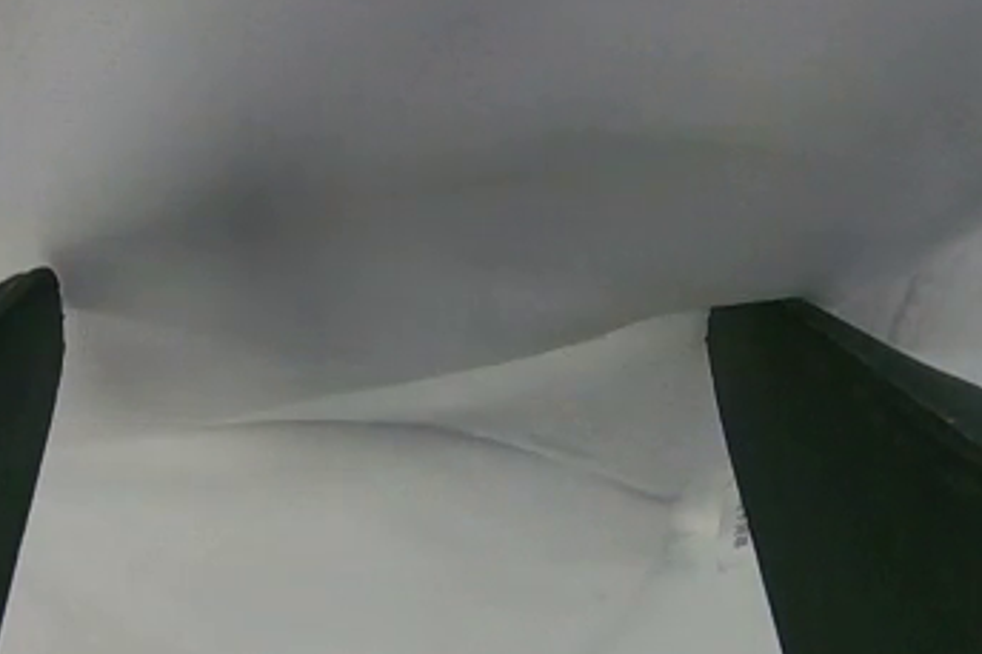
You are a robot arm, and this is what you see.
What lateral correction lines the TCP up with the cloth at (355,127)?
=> My estimate is 0.3 centimetres to the left.
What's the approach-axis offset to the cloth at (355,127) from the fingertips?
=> Approximately 1.1 centimetres.
